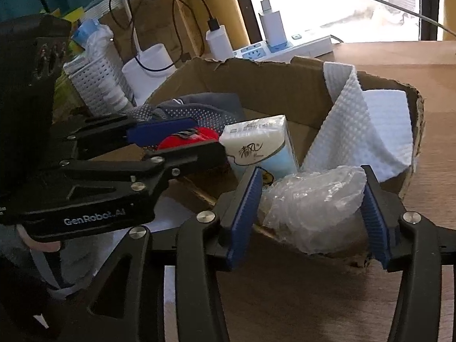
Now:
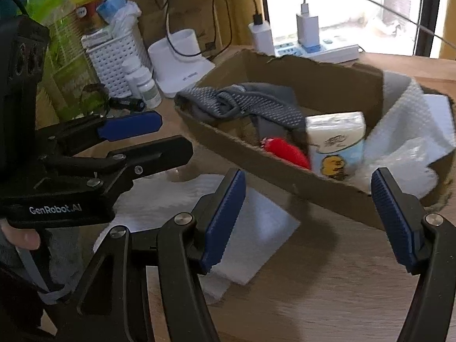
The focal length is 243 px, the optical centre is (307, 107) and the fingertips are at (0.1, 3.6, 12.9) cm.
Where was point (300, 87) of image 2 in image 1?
[245, 92]
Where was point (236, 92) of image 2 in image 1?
[170, 107]
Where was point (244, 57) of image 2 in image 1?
[195, 66]
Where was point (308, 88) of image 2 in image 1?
[254, 93]
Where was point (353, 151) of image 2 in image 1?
[277, 162]
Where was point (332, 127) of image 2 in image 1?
[245, 134]
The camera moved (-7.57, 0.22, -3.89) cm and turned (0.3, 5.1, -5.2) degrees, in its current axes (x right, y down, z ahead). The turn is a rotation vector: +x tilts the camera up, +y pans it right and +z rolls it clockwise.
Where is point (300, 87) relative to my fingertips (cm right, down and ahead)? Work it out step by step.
Match in image 1: (245, 92)
Lens distortion: small
With the camera's turn undone = (245, 92) rotated by (-0.3, -5.1, 5.2) degrees = (223, 86)
Parallax in x = 223 - 300 = -77 px
Pixels from centre = 223 - 307 = -84 px
Depth = (focal length * move right - pixels from centre * move ahead) / parallax = (243 * (-7.57) - (-84) * (-3.89)) / (-77) = (-1839.51 - 326.76) / (-77) = -2166.27 / (-77) = 28.1 cm
Right of the camera = (x - centre x) * depth / focal length = (300 - 307) * 28.1 / 243 = -0.8 cm
Down from the camera = (y - centre y) * depth / focal length = (87 - 107) * 28.1 / 243 = -2.3 cm
From the fingertips = (right, down, depth) - fingertips = (-0.8, -2.3, 28.1) - (0.1, 3.6, 12.9) = (-0.9, -5.9, 15.2) cm
Would closing now pinch that exact spot? no
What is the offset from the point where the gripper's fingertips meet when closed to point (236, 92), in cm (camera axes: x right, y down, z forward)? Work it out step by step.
Match in image 1: (170, 107)
Lens distortion: too large to triangulate
Depth by eye ≈ 22.7 cm
Right of the camera ≈ -6.9 cm
Down from the camera ≈ -1.4 cm
From the fingertips = (right, down, depth) - fingertips = (-6.9, -1.4, 22.7) - (0.1, 3.6, 12.9) = (-7.0, -5.0, 9.8) cm
Would closing now pinch that exact spot? no
